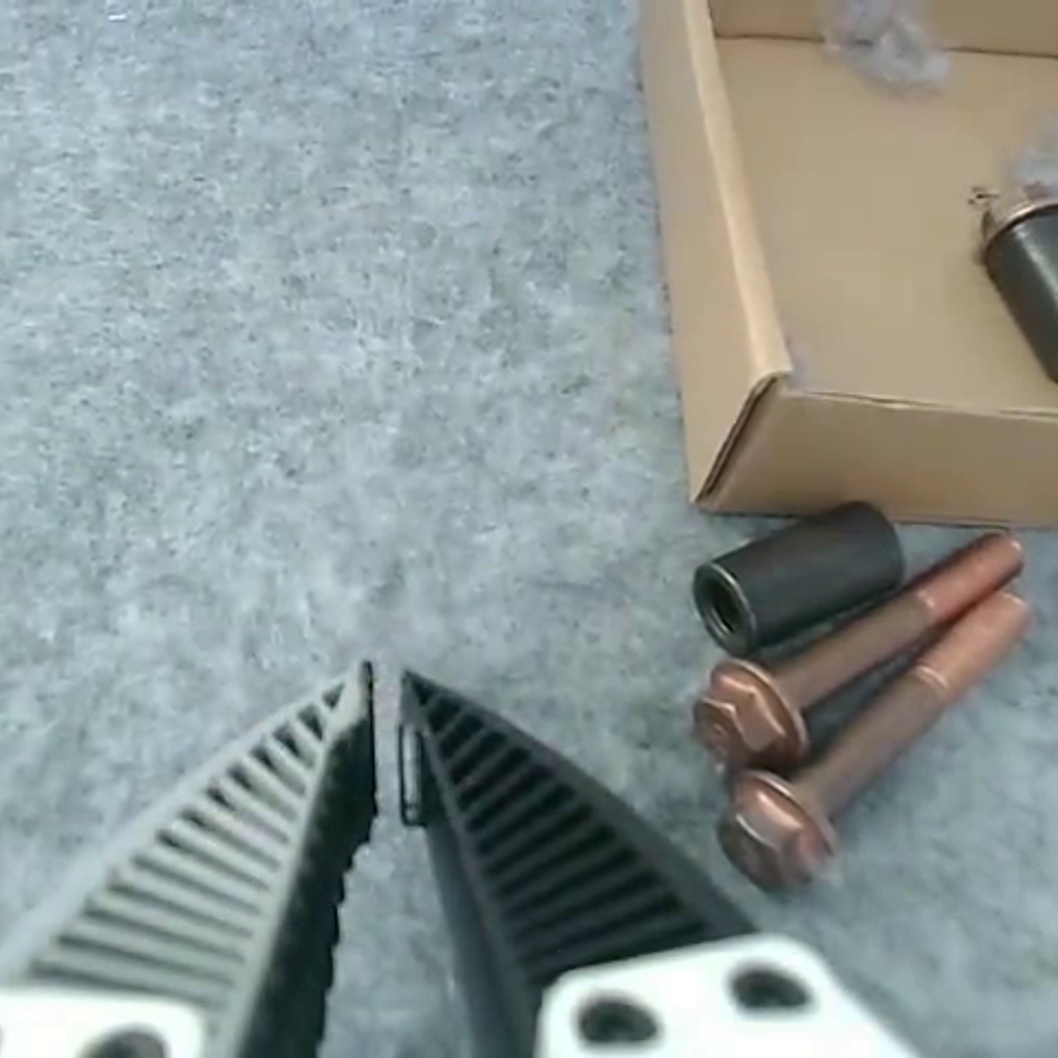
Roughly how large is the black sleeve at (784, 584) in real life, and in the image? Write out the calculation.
True size ≈ 3.9 cm
Endpoints: (701, 619), (898, 537)
Size in the image = √((898 − 701)² + (619 − 537)²) = 213 px
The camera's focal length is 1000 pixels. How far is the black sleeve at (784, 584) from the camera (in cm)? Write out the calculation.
Depth = focal length × true size ÷ size in the image = 1000 × 3.9 ÷ 213 = 18.3 cm
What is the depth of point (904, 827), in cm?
17.4
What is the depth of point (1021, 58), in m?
0.305
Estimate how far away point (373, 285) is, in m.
0.225
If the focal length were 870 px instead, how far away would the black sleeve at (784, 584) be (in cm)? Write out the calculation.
Depth = focal length × true size ÷ size in the image = 870 × 3.9 ÷ 213 = 15.9 cm
